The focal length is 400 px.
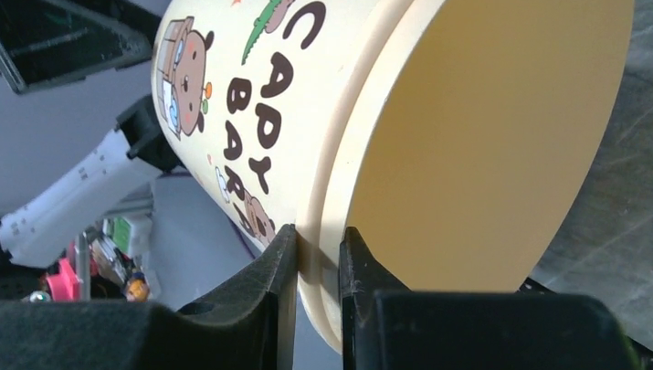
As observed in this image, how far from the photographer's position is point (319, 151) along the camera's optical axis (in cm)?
12.0

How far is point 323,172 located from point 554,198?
17.6cm

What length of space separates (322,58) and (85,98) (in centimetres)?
69.6

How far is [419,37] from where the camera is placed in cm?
10.9

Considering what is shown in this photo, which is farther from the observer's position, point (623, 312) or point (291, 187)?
point (623, 312)

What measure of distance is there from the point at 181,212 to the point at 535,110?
0.667 meters

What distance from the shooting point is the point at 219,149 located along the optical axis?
0.182 m

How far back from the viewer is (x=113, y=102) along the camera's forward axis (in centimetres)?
71.7

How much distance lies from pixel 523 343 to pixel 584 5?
0.192m

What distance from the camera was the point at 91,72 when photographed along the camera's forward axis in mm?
265

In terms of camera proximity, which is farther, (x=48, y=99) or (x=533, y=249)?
(x=48, y=99)

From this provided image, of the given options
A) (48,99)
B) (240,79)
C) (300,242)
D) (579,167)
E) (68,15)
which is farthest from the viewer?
(48,99)

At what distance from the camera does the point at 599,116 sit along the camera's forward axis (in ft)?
0.698

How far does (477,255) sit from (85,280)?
1.401 m

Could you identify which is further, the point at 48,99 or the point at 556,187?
the point at 48,99

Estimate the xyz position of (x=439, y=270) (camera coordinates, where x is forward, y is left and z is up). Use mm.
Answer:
(207, -60, -45)

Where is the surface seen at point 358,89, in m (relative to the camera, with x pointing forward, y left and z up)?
(0.115, -0.009, 0.028)

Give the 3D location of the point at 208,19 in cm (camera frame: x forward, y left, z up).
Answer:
(19.4, 5.7, 8.0)

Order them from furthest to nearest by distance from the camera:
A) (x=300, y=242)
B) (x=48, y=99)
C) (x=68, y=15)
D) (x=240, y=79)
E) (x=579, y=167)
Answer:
(x=48, y=99), (x=68, y=15), (x=579, y=167), (x=240, y=79), (x=300, y=242)

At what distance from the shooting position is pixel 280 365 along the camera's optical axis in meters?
0.084

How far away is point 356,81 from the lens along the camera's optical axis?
0.115 m

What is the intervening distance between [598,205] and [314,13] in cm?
25.0

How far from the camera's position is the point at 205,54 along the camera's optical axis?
7.43 inches
